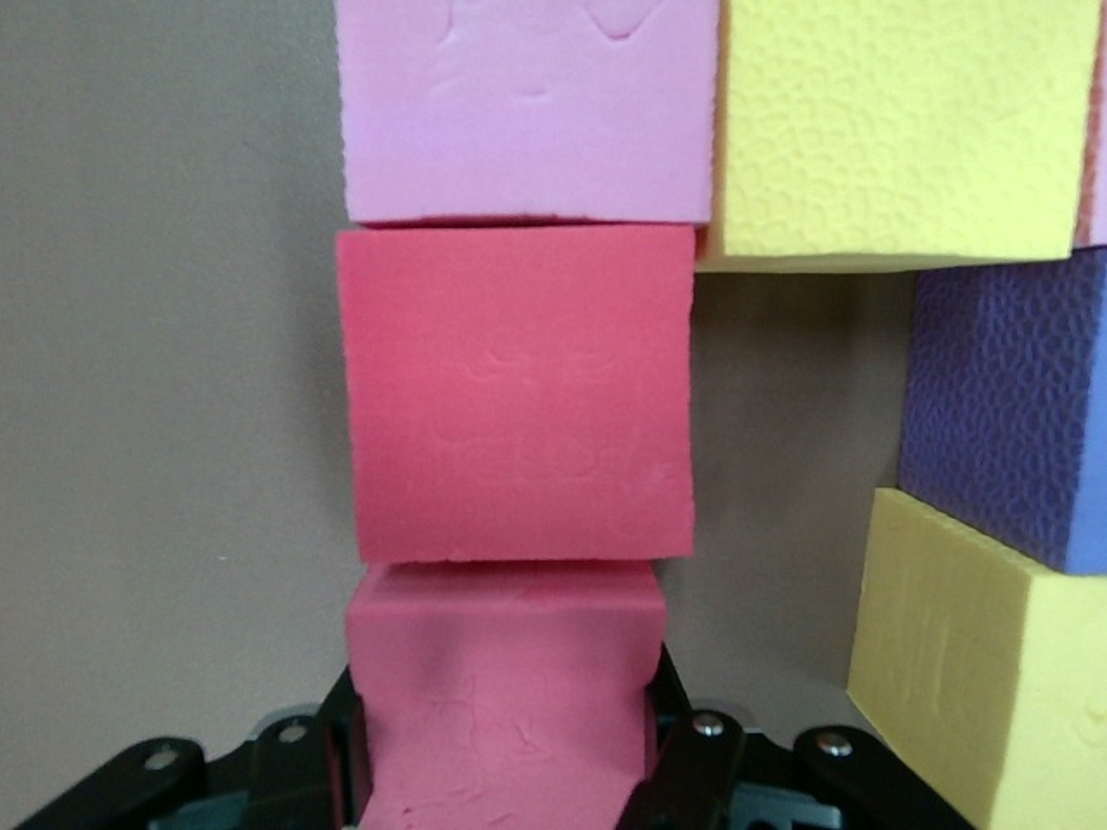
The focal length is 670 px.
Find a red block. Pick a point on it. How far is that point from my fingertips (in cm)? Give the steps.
Where the fingertips would meet: pixel (513, 661), depth ≈ 16.4 cm
Red block: pixel (505, 709), depth ≈ 12.9 cm
Forward = object depth - fingertip depth = 12.9 - 16.4 = -3.5 cm
Right of the fingertips ≈ 0.1 cm
Down from the fingertips ≈ -0.3 cm
Distance = √(forward² + right² + down²) = √((-3.5)² + 0.1² + (-0.3)²) = 3.5 cm
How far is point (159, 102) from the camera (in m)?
0.16
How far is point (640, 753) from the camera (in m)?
0.13
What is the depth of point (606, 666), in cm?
12.8
